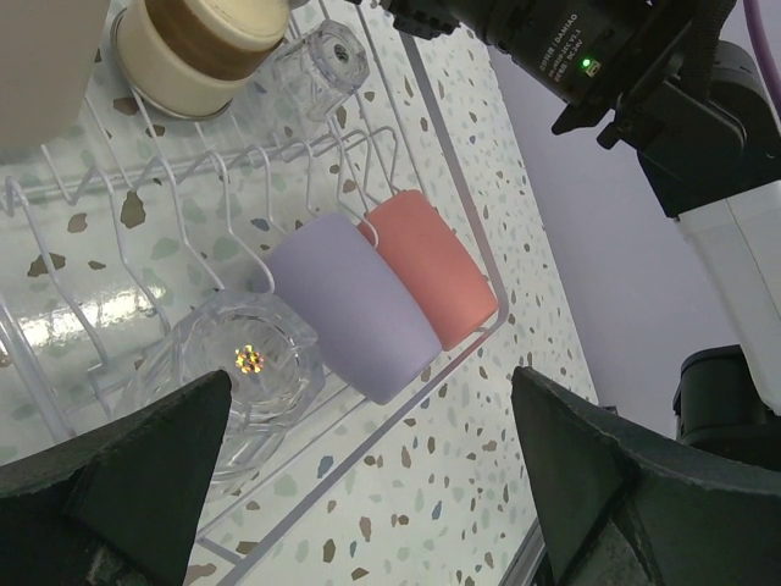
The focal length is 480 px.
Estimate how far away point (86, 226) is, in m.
0.27
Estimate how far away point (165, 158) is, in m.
0.30
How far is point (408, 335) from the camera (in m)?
0.27
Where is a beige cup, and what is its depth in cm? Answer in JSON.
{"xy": [188, 51], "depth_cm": 25.1}
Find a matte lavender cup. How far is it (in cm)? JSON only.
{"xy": [378, 341], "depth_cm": 26.7}
